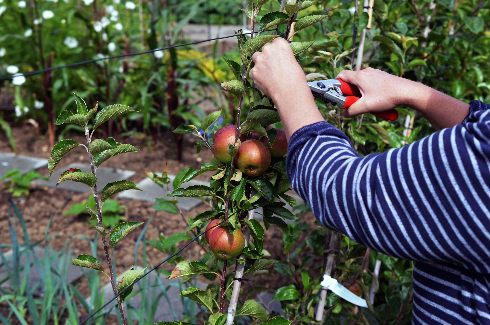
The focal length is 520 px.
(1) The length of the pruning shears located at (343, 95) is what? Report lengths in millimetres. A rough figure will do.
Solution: around 185 mm
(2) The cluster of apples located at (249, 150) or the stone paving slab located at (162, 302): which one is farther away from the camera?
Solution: the stone paving slab
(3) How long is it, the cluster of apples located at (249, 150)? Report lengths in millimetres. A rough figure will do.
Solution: around 141 mm
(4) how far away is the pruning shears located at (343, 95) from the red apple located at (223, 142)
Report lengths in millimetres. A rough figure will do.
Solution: around 253 mm
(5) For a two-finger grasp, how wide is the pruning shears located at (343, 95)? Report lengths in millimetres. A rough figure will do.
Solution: around 49 mm
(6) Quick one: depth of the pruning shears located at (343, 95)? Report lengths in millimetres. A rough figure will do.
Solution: around 1029 mm
